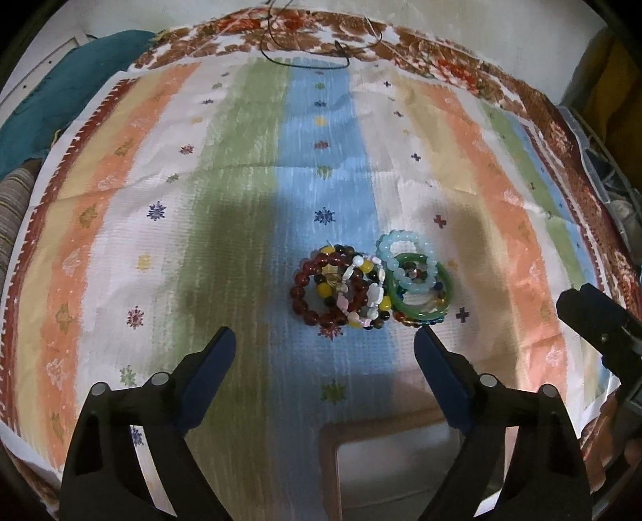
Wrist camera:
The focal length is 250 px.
Input: Which is farther away in this picture, the striped cloth located at (161, 225) or the pale tray located at (397, 465)?
Output: the striped cloth
Input: I'd like to know the distance between the pale tray located at (397, 465) and the striped cloth located at (161, 225). (in cm) Round it.
Output: 33 cm
Input: Which is closer to the camera if you compare the spot at (498, 203) and the spot at (220, 454)?
Output: the spot at (220, 454)
